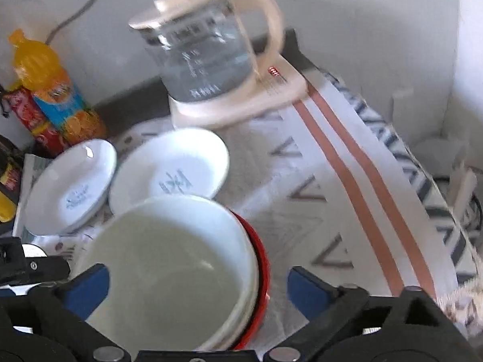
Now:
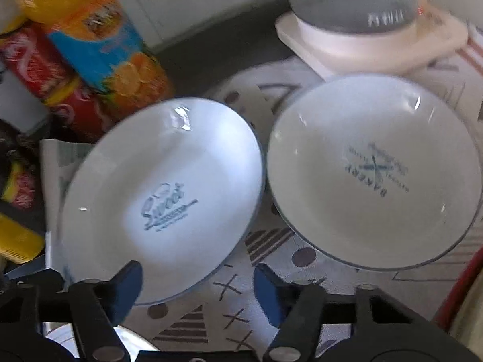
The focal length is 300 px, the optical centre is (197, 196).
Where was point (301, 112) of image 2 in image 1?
[143, 153]
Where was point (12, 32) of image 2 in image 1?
[14, 91]
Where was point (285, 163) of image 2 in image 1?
[124, 178]
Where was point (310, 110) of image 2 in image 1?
[147, 152]
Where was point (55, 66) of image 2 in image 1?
[37, 112]
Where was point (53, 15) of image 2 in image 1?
[34, 88]
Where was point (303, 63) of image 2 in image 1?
[171, 120]
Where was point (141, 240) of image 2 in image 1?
[62, 213]
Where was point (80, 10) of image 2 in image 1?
[47, 86]
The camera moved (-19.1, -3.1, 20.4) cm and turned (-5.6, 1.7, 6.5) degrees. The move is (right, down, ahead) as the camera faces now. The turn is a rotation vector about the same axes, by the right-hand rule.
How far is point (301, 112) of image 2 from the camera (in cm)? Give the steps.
Match in image 1: (143, 153)
Lens distortion: too large to triangulate
Estimated depth ≈ 23.6 cm
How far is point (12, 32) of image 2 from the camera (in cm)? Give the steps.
Match in image 1: (14, 91)
Lens distortion: too large to triangulate
Estimated depth ≈ 23.3 cm
